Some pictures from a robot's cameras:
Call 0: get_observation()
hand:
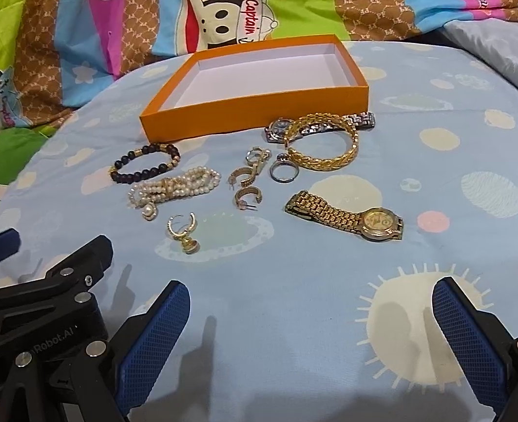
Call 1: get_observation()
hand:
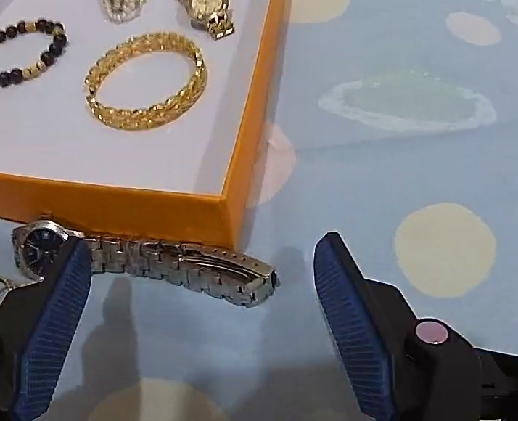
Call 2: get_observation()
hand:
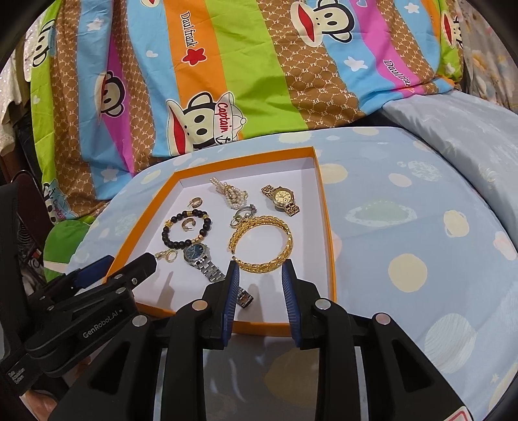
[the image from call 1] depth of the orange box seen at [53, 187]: 128 millimetres
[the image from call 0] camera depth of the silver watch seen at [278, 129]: 241 millimetres
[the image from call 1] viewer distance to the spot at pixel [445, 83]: 178 millimetres
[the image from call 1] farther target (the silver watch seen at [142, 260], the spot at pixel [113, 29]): the spot at pixel [113, 29]
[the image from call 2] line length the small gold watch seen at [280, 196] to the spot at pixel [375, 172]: 125 millimetres
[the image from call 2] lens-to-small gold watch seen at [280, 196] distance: 205 millimetres
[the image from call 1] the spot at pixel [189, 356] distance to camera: 128 millimetres
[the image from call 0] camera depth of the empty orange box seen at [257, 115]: 247 millimetres
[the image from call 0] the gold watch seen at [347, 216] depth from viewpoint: 170 millimetres
